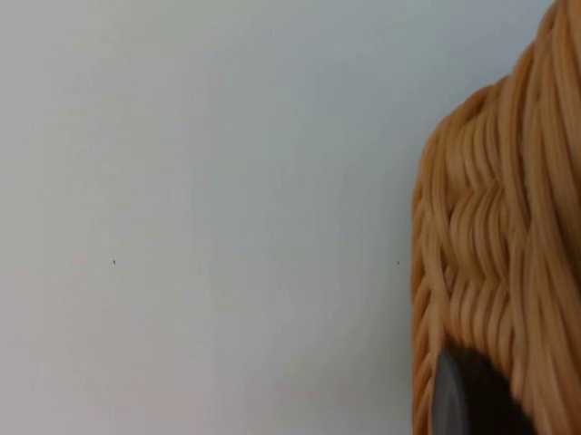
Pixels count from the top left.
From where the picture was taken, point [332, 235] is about 0.231 meters away.
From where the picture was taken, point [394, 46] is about 0.248 meters away.
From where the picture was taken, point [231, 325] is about 0.217 meters away.
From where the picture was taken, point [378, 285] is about 0.239 meters away.
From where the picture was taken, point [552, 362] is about 0.098 meters away.
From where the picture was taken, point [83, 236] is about 0.192 meters away.
